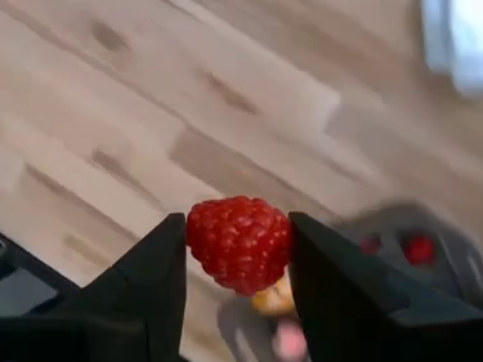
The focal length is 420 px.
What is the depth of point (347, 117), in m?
0.343
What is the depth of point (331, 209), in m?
0.369
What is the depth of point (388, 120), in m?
0.336
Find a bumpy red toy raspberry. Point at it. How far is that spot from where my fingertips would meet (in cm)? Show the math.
Where the fingertips would meet: pixel (243, 229), depth ≈ 10.9 cm
Bumpy red toy raspberry: pixel (238, 229), depth ≈ 9.6 cm
Forward = object depth - fingertip depth = 9.6 - 10.9 = -1.3 cm
Right of the fingertips ≈ -0.2 cm
Down from the fingertips ≈ -0.2 cm
Total distance = √(forward² + right² + down²) = √((-1.3)² + (-0.2)² + (-0.2)²) = 1.3 cm
